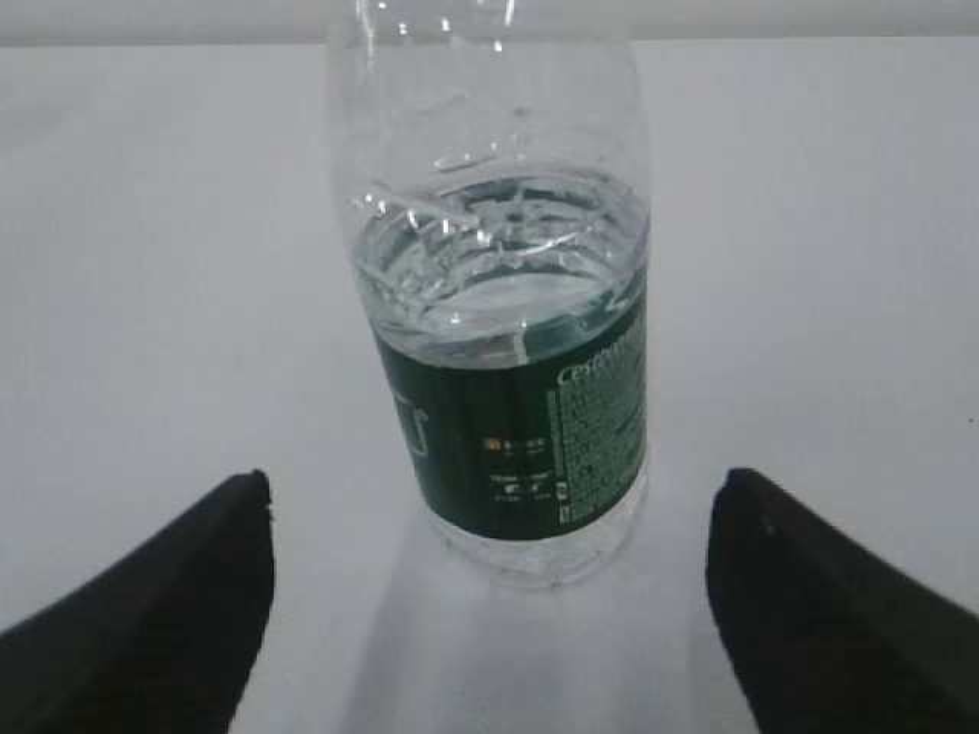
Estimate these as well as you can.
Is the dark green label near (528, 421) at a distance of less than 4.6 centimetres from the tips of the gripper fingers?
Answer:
yes
